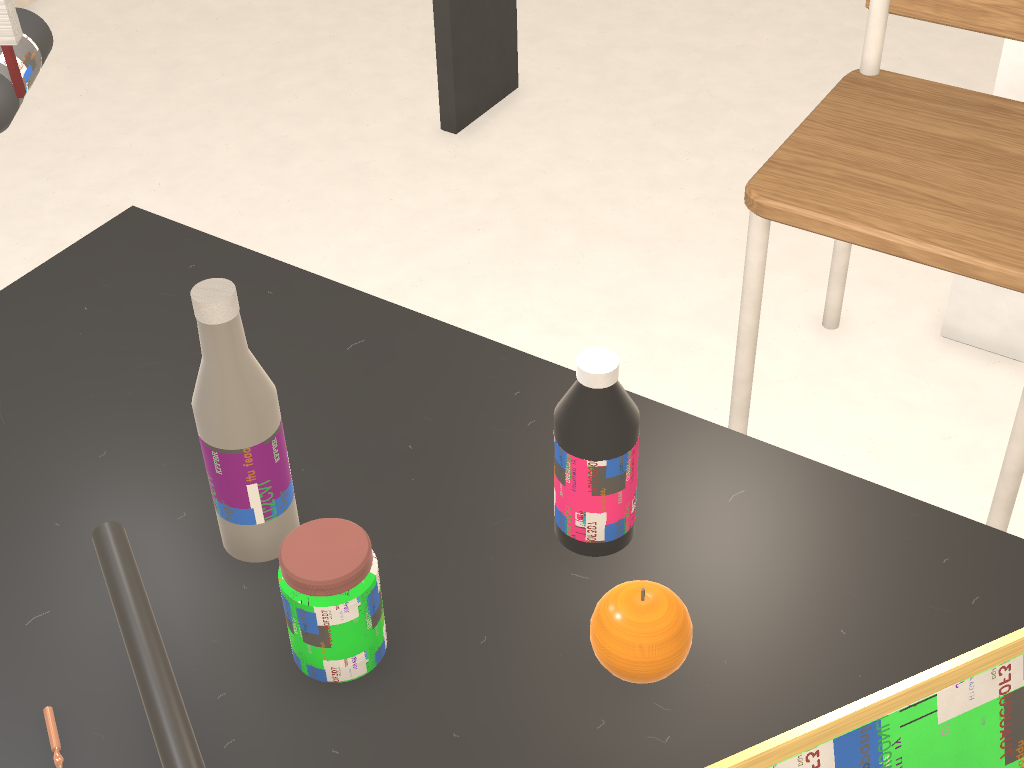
[request] Along the optical axis, what's the offset from the point at [568, 527] to the point at [639, 17] (mm)? No need to be exact.
[reply] Estimated 2196 mm.
[request] As seen in the photo, which lies farther from the camera: the point at [651, 402] or the bottle at [595, 459]?
[reply] Looks like the point at [651, 402].
[request] Camera-to-jar at [332, 600] range (mm)? No need to be exact.
[reply] It's about 895 mm away.
[request] Any idea how far the bottle at [595, 459] is from the jar at [332, 600] (mm)? No need to be exact.
[reply] That's roughly 212 mm.
[request] Between the point at [91, 9] and the point at [110, 325], what's closest to the camera?
[reply] The point at [110, 325] is closer to the camera.
